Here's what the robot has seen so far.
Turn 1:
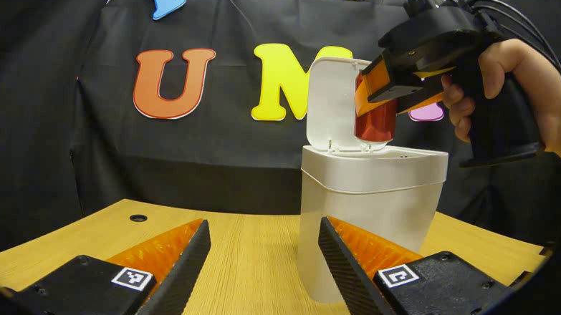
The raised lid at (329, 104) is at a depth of 16 inches.
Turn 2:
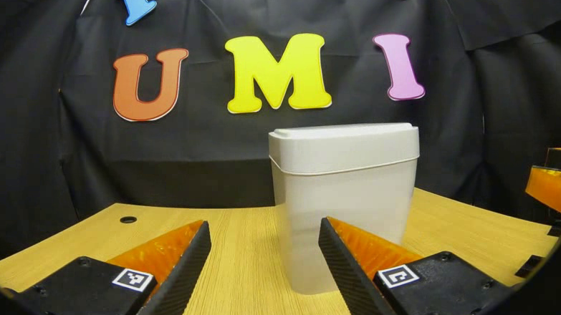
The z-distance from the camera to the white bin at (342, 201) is 10 inches.
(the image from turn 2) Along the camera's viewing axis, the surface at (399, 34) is 27 inches out.
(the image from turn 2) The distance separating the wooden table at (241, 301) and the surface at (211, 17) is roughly 35 inches.
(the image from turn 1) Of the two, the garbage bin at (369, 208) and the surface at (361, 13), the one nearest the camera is the garbage bin at (369, 208).
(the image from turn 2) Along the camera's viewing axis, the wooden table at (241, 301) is 11 inches out.
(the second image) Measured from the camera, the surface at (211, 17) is 25 inches away.
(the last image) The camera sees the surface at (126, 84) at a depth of 24 inches.
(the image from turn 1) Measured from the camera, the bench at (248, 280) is 14 inches away.
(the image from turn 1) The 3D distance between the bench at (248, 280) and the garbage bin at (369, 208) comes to 10 inches.
